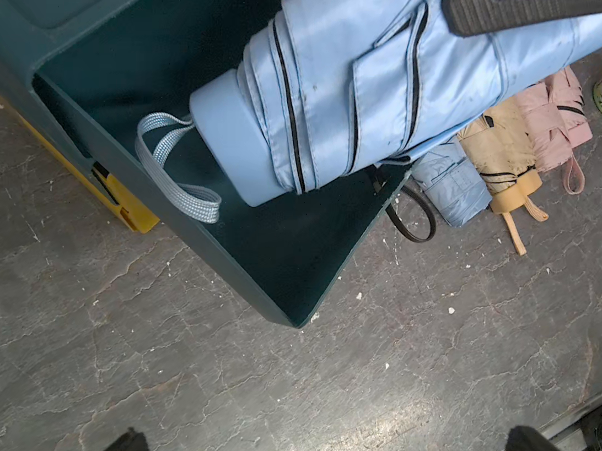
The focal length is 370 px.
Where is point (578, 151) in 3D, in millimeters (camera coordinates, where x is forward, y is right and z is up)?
(515, 404, 101)

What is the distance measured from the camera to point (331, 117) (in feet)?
0.45

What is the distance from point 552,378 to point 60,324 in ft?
1.70

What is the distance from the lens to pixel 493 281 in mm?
426

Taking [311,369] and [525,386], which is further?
[525,386]

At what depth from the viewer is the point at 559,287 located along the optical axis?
1.473ft

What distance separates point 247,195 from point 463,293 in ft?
1.12

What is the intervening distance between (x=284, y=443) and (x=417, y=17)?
328mm

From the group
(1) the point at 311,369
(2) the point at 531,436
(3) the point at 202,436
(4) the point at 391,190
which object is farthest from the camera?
(1) the point at 311,369

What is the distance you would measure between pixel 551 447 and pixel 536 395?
41.9 cm

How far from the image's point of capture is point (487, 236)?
0.44 metres

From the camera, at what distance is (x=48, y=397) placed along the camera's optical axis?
298 mm

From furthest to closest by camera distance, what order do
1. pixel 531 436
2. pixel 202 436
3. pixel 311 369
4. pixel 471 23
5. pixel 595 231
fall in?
pixel 595 231, pixel 311 369, pixel 202 436, pixel 471 23, pixel 531 436

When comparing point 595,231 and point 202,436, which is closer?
point 202,436

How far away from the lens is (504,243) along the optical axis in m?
0.44

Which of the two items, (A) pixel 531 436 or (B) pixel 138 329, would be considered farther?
(B) pixel 138 329

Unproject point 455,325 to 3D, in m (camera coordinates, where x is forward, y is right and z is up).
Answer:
(0.399, 0.174, -0.106)

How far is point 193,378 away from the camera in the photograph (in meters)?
0.32

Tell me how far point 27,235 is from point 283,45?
0.967 ft

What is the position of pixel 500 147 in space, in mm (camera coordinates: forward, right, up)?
(415, 231, 84)

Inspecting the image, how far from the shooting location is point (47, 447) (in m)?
0.29

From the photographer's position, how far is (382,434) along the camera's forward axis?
0.35m

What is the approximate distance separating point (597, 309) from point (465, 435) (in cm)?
25.6
